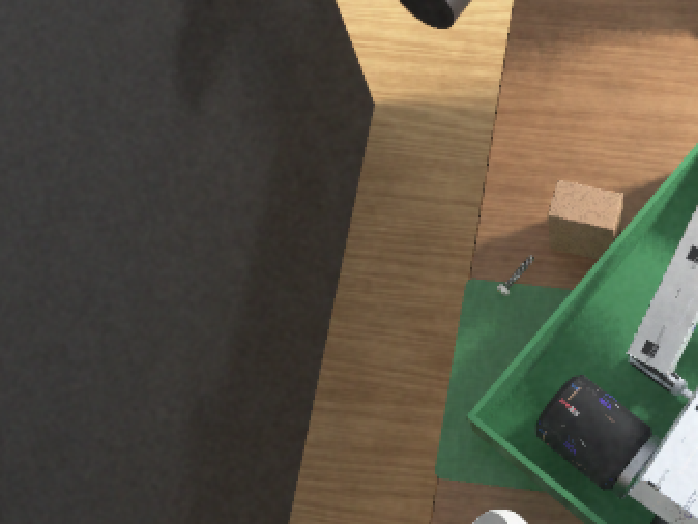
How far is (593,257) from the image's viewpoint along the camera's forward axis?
3.872 ft

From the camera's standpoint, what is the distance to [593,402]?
104.9cm

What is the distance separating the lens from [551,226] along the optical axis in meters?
1.135

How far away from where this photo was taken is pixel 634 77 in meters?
1.251

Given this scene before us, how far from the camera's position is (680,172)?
1121 millimetres
